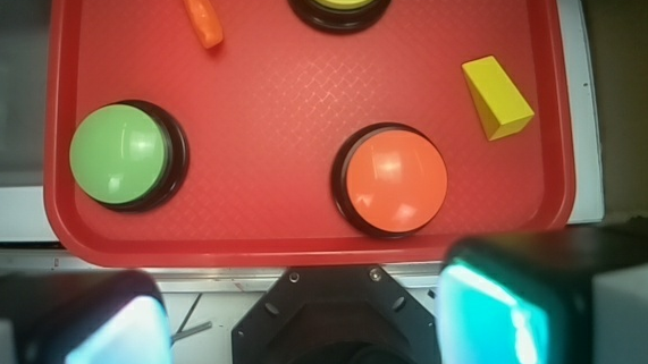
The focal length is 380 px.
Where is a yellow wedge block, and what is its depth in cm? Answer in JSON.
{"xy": [496, 98], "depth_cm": 29.7}
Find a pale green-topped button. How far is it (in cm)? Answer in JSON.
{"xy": [124, 157], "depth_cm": 26.1}
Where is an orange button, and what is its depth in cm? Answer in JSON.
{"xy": [395, 179], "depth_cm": 26.1}
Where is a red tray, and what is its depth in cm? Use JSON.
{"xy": [268, 225], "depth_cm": 30.1}
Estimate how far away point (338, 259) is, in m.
0.28
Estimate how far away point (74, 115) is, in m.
0.30
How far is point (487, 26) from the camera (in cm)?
31.9
